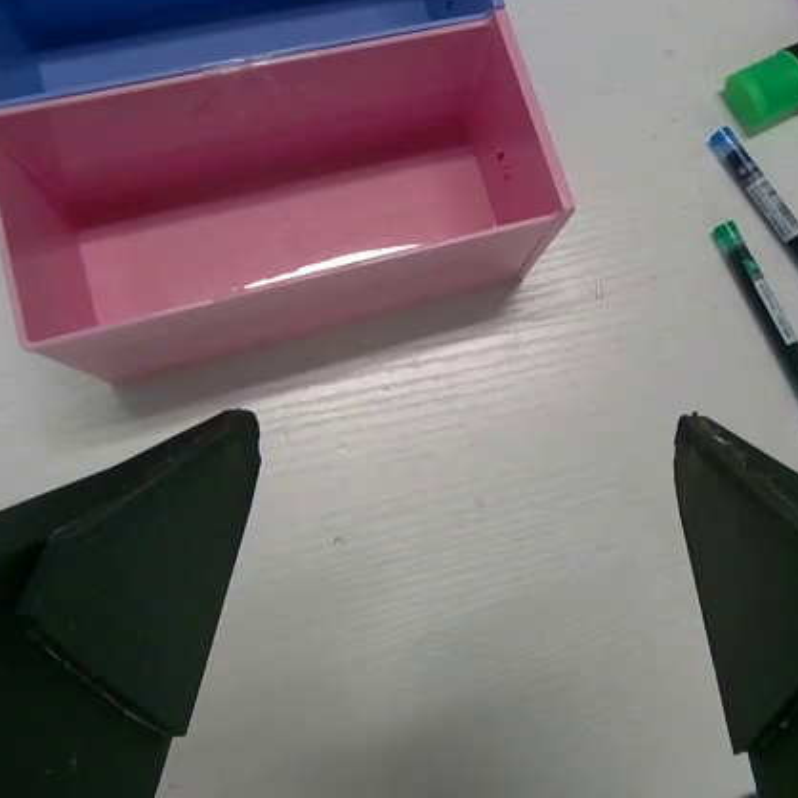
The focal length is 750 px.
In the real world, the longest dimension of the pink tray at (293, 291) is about 16.6 centimeters.
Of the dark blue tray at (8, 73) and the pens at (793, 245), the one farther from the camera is the pens.
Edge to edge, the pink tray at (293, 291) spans 9.2 centimeters.
